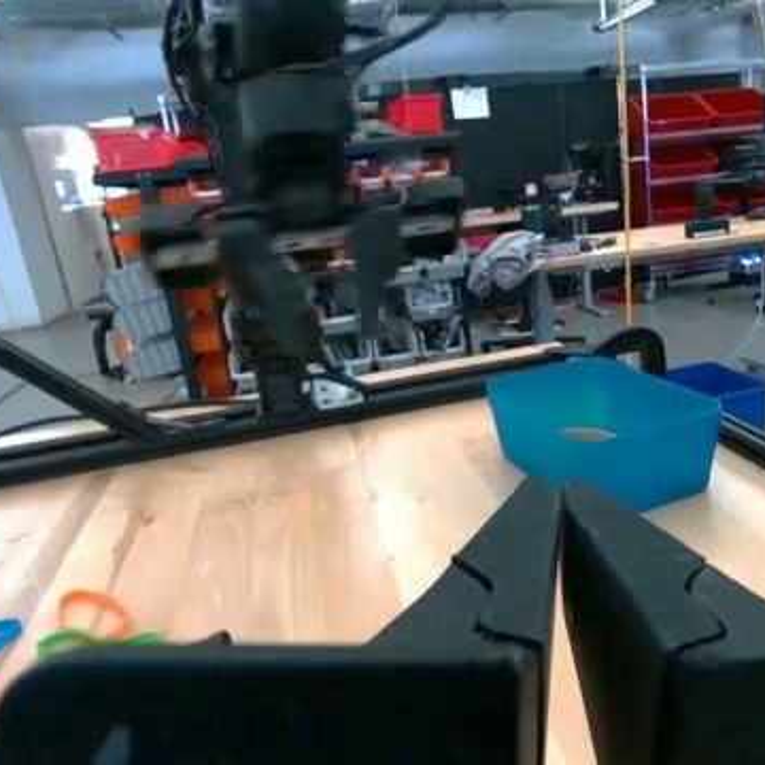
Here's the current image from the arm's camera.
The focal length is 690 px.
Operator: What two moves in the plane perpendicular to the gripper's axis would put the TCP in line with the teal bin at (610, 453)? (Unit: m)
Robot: Right 0.076 metres, then down 0.155 metres
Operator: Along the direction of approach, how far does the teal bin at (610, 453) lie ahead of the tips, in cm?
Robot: 33.3 centimetres
